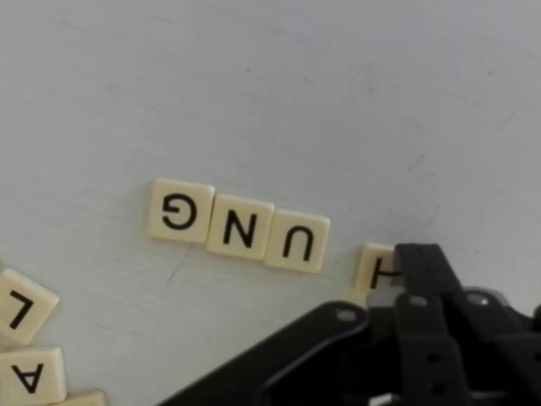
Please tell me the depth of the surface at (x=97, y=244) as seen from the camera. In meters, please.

0.172

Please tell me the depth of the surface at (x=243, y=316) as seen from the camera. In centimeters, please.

17.7

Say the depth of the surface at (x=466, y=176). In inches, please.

6.6

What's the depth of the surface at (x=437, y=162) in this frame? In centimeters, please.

16.7

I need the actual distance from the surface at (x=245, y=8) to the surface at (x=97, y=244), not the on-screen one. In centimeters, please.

8.7

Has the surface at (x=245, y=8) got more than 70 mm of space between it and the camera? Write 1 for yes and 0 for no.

1

